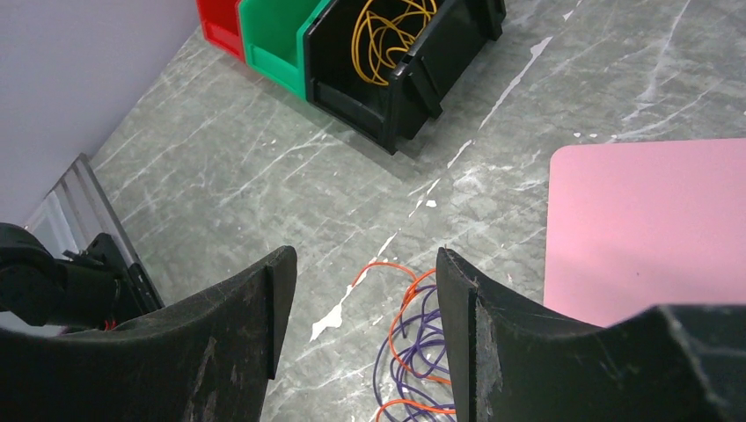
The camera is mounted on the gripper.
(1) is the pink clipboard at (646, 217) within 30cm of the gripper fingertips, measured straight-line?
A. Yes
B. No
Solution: A. Yes
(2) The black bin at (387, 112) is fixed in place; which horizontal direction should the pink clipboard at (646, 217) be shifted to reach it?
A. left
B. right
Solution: A. left
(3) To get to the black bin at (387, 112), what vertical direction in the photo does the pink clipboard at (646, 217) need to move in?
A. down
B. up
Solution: B. up
